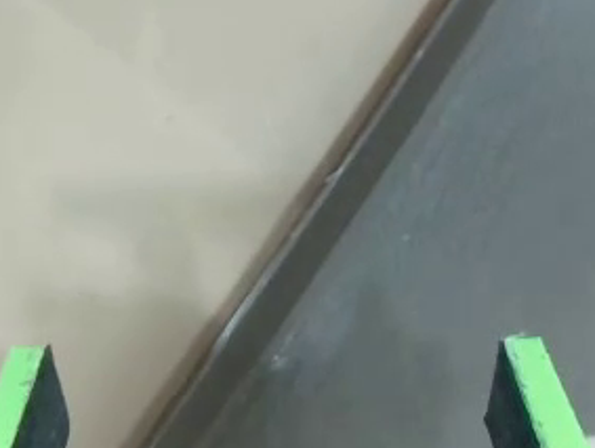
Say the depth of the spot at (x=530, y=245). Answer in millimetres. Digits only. 273
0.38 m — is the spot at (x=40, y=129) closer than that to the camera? yes
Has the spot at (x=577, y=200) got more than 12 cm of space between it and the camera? yes
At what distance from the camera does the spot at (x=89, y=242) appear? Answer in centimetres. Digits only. 24.7
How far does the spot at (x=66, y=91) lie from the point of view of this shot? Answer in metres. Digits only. 0.247
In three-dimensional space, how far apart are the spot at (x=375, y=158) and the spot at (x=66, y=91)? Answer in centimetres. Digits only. 10.8
